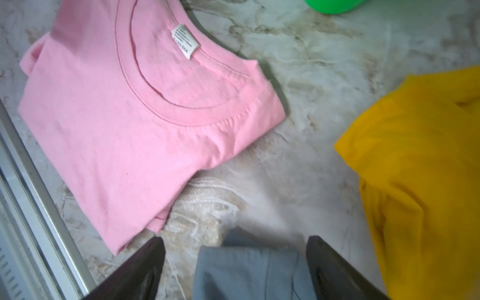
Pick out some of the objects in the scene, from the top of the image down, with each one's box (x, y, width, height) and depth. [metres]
1. pink t-shirt: [19, 0, 266, 254]; 0.186 m
2. gray folded cloth: [192, 230, 125, 70]; 0.147 m

